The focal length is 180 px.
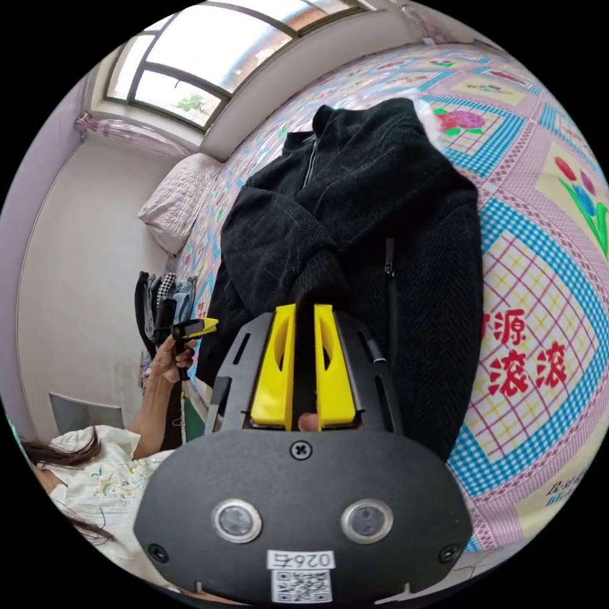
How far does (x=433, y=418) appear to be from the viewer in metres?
0.124

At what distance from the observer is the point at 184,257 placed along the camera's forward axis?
1.498 meters

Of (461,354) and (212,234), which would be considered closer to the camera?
(461,354)

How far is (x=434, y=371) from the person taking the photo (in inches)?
5.39

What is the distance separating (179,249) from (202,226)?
0.870 meters

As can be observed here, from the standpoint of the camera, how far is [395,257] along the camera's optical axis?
19.7 centimetres

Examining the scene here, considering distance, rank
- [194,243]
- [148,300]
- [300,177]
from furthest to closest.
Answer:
[194,243], [148,300], [300,177]

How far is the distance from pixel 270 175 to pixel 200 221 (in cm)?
128.3

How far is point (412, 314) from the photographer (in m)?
0.170

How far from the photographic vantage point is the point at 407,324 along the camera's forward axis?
0.171m

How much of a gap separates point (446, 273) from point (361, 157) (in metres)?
0.240

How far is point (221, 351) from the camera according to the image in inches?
17.02

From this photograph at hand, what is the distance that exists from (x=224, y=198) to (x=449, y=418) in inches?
54.35

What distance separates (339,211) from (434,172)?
0.460ft

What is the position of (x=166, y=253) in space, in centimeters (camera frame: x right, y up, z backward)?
(-177.0, 67.4, -193.3)

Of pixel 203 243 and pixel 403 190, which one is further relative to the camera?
pixel 203 243

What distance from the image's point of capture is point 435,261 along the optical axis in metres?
0.158

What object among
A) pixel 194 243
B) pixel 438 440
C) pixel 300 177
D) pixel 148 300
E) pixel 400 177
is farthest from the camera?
pixel 194 243

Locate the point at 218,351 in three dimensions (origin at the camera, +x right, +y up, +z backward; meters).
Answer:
(-0.224, -0.121, -0.440)

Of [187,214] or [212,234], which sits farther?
[187,214]

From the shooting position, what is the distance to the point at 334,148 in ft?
1.129

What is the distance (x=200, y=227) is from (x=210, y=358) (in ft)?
4.296

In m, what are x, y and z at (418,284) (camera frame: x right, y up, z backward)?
(0.119, 0.022, -0.170)
